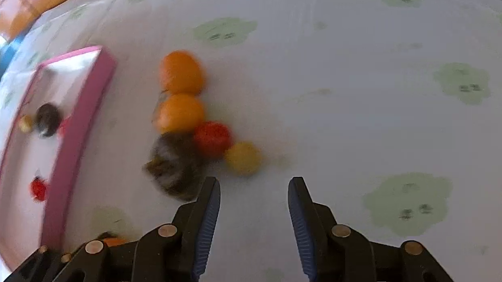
Given a maximum jaw aperture of 60 millimetres, is the yellow fruit at (243, 158) narrow enough to be grasped between the jaws?
yes
Right or left: which way would the dark fruit at (174, 165) need to move to be horizontally centred in the frame?
right
what's the camera-frame offset from the dark fruit at (174, 165) to the red fruit at (213, 139) (left/right, up/down, forward/back)? Give it in millimeters.
23 millimetres to the right / 16 millimetres up / 17 millimetres forward
